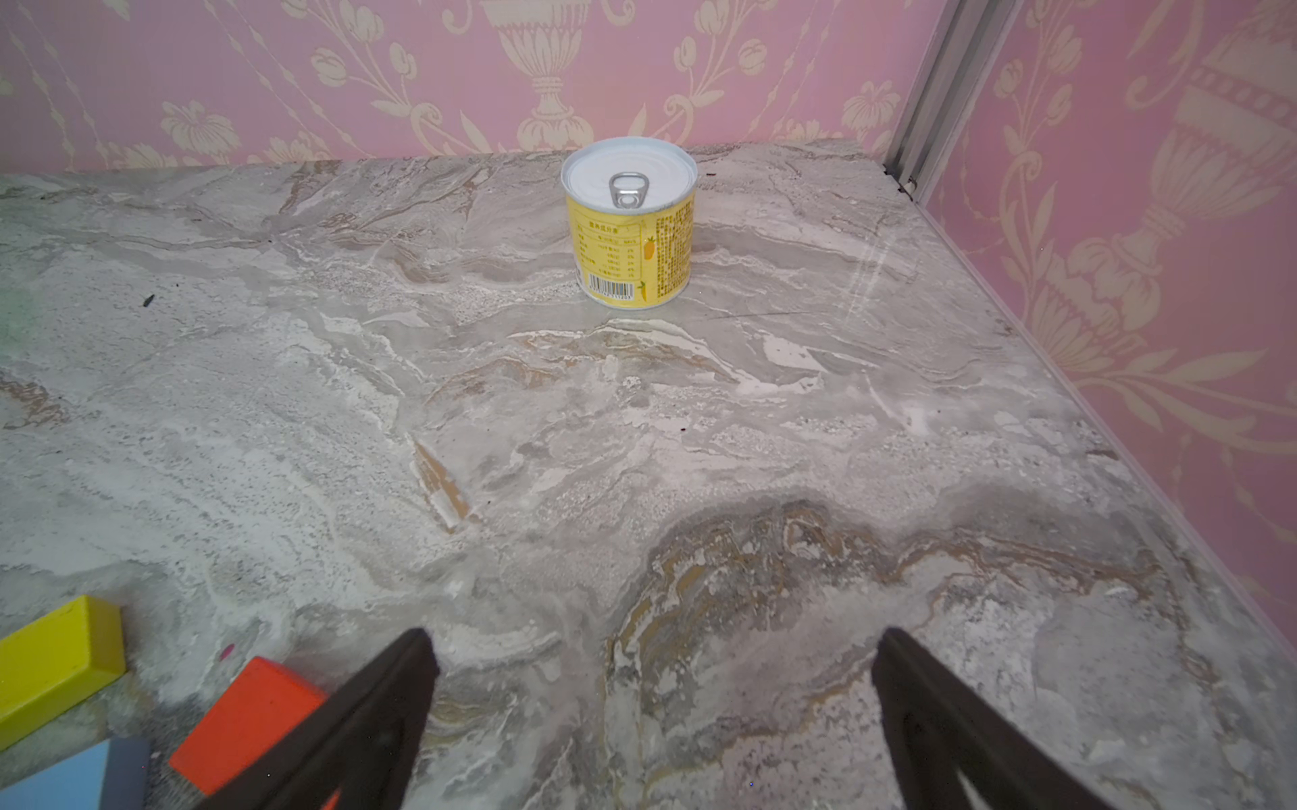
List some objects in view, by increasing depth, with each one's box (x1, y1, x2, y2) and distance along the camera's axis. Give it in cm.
- red block: [169, 657, 327, 795]; 14.0 cm
- yellow tin can: [561, 137, 698, 309]; 23.3 cm

